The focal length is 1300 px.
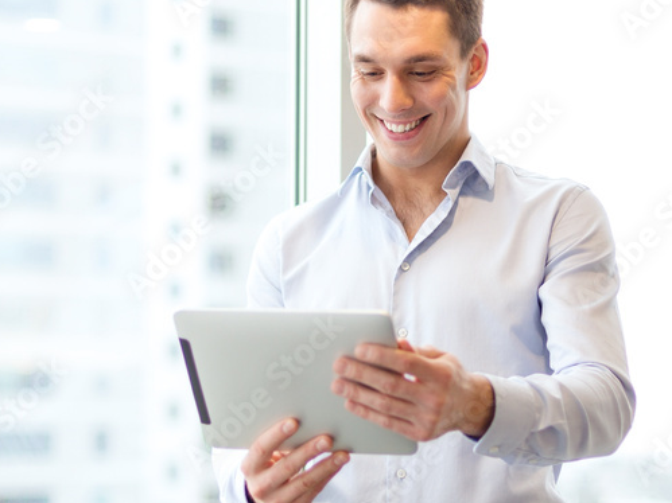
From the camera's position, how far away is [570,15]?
3.12 meters

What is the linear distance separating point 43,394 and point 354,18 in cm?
93

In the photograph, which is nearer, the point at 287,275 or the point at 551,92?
the point at 287,275

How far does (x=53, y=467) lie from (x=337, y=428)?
92cm

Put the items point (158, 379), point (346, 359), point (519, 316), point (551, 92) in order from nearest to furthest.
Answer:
point (346, 359)
point (519, 316)
point (158, 379)
point (551, 92)

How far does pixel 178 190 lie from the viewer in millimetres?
2551

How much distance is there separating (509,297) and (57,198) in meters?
0.96

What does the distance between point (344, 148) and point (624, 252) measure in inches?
37.0

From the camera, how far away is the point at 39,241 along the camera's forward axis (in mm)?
2400

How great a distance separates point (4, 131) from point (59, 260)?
260mm

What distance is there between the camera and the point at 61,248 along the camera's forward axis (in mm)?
2418

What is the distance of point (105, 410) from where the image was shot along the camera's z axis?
2444 millimetres

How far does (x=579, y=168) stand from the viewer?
3146 mm

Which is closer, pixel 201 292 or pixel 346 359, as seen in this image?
pixel 346 359

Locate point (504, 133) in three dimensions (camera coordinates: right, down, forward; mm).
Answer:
(387, -271, 2979)

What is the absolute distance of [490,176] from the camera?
6.51 ft

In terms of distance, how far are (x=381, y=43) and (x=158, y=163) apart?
2.45 feet

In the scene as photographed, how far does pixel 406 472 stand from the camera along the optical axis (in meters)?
1.86

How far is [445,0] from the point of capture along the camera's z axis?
6.40ft

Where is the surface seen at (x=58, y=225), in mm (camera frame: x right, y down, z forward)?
(-519, -49, 2419)

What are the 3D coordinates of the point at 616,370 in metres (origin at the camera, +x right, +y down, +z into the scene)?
(0.38, 0.16, 1.78)

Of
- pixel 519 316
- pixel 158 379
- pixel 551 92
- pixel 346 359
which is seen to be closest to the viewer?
pixel 346 359

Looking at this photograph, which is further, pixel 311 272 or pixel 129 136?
pixel 129 136
